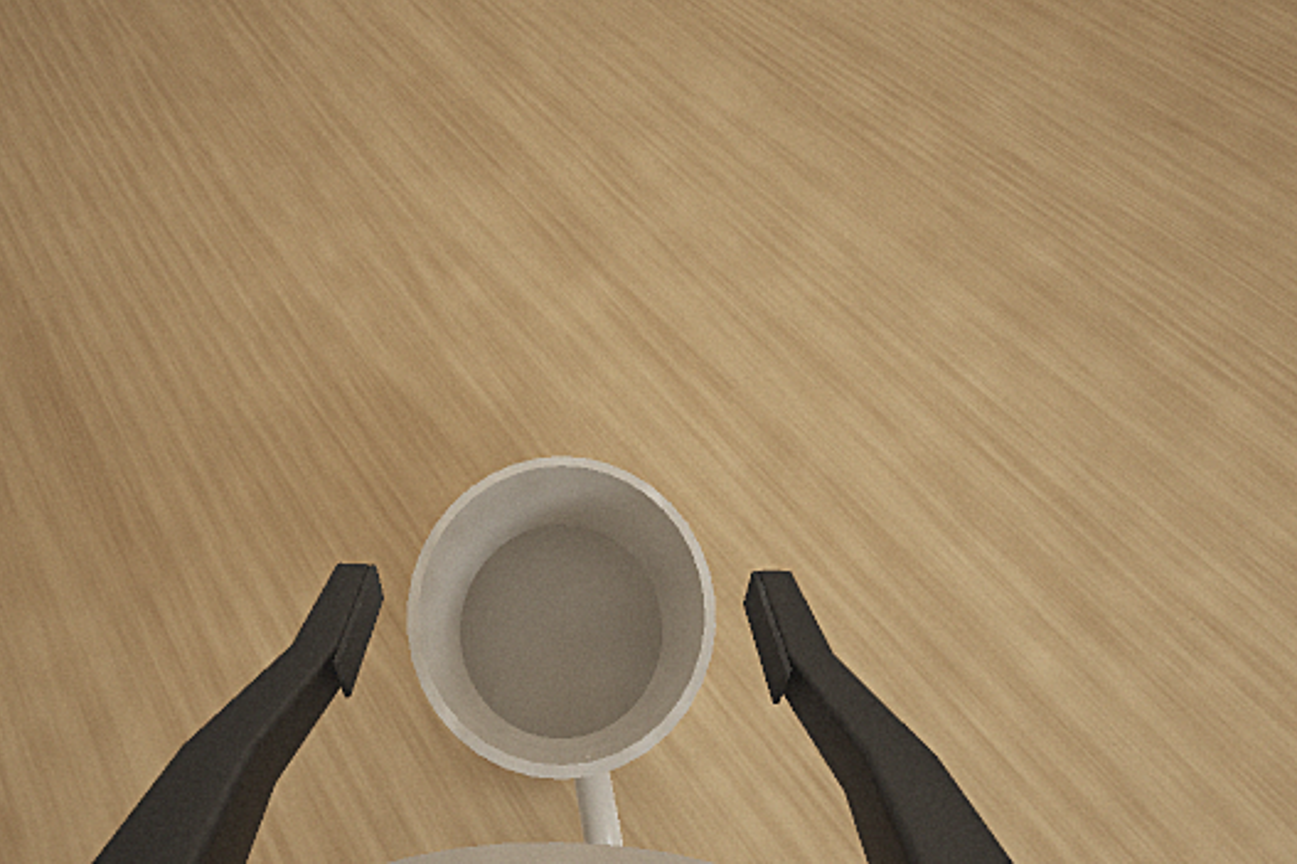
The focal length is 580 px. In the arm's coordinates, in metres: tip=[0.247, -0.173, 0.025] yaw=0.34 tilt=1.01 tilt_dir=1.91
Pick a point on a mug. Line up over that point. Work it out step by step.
Mug: at (562, 624)
Spot straight below the gripper: (562, 623)
Error right in the picture ≈ 0.000 m
Error up in the picture ≈ 0.000 m
Picture right, in the arm's axes = (cos(yaw), sin(yaw)) = (cos(0.34), sin(0.34)) = (0.943, 0.333)
Picture up, in the arm's axes = (-sin(yaw), cos(yaw)) = (-0.333, 0.943)
Move = error right × picture right + error up × picture up = 0.000 × (0.943, 0.333) + 0.000 × (-0.333, 0.943) = (0.000, 0.000) m
Goal = tip + move = (0.247, -0.173) + (0.000, 0.000) = (0.247, -0.173) m
Length of the move = √(0.000² + 0.000²) = 0.000 m
Lined up already (within 0.02 m)? 0.000 < 0.02, so yes
